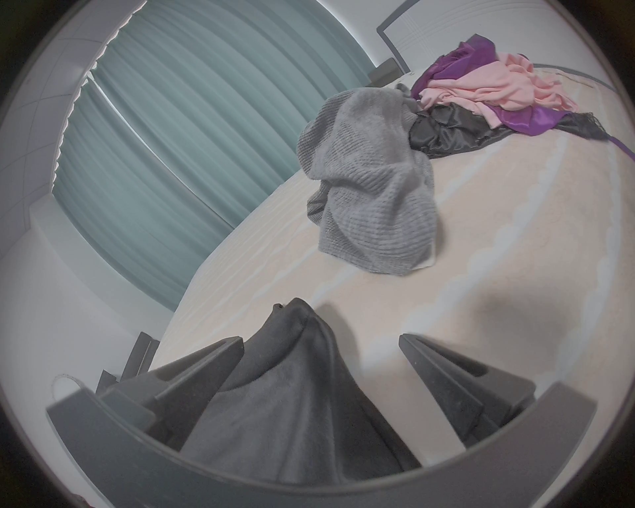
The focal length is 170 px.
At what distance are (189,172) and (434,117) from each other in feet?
5.022

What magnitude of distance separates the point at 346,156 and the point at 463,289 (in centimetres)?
12.1

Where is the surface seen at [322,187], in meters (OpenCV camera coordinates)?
(0.006, -0.093, 0.232)

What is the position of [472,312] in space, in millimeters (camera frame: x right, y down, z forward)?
(88, 34, 74)

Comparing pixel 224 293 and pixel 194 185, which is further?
pixel 194 185

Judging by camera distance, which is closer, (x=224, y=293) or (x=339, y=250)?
(x=339, y=250)

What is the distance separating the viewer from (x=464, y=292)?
0.275ft

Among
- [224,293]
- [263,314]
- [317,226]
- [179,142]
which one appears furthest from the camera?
[179,142]

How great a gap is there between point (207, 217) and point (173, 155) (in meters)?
0.580

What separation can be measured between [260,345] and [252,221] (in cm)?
71.1

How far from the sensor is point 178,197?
1153 millimetres

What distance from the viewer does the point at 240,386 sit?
12.2cm

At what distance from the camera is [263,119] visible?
0.973 metres

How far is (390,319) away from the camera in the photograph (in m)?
0.105

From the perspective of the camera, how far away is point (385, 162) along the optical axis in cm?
10.6

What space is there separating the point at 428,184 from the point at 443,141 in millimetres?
81

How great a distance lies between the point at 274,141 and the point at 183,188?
829mm

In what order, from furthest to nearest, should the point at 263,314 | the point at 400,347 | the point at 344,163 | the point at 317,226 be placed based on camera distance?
the point at 317,226 → the point at 263,314 → the point at 344,163 → the point at 400,347

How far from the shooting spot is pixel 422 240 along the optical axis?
0.088 m

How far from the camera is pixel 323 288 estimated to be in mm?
167

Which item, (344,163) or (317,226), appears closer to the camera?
(344,163)

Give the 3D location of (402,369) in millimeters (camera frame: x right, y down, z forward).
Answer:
(48, 67, 81)

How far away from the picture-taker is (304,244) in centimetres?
25.1
